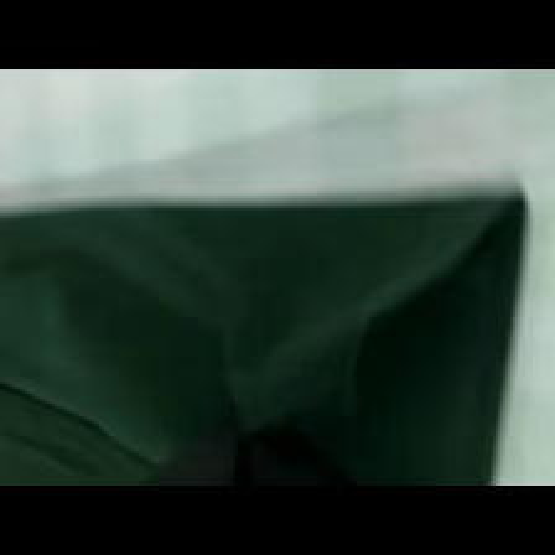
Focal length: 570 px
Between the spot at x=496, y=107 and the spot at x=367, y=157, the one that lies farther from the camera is the spot at x=367, y=157.
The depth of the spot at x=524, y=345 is nine inches.
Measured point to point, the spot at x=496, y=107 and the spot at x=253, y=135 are four inches apart.
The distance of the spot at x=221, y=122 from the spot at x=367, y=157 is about three inches.
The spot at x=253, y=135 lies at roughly eleven inches from the camera.
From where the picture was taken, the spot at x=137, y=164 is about thirteen inches away.
